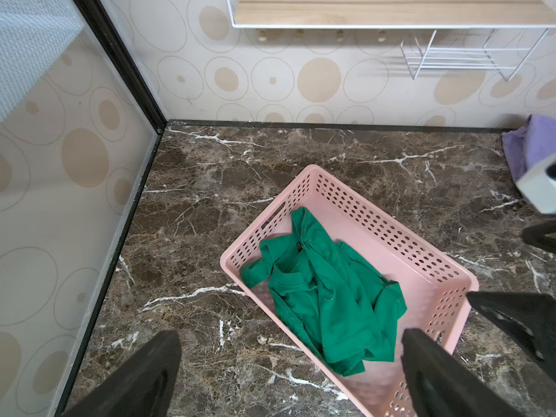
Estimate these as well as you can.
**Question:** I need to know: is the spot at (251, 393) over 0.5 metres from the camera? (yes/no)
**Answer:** No.

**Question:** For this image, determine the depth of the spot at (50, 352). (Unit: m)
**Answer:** Approx. 0.403 metres.

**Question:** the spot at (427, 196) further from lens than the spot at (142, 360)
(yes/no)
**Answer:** Yes.

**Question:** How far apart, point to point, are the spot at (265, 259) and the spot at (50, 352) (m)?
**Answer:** Approx. 0.378 metres.

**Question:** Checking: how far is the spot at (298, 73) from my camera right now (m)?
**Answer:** Approx. 0.546 metres.

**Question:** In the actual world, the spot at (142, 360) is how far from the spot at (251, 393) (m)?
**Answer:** Approx. 0.369 metres.

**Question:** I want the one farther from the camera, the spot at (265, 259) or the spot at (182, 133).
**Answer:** The spot at (182, 133).

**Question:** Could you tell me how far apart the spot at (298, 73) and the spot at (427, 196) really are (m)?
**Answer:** Approx. 0.398 metres.

